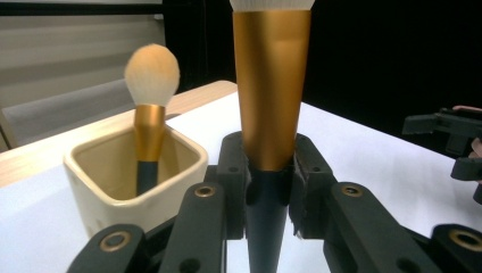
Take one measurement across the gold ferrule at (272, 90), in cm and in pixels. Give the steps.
Physical span: about 1.7 cm
Opposite edges: (239, 90), (301, 90)
Span in pixels = 301 - 239 = 62 px
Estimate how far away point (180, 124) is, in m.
0.426
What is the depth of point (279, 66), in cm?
6.2
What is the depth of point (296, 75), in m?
0.065
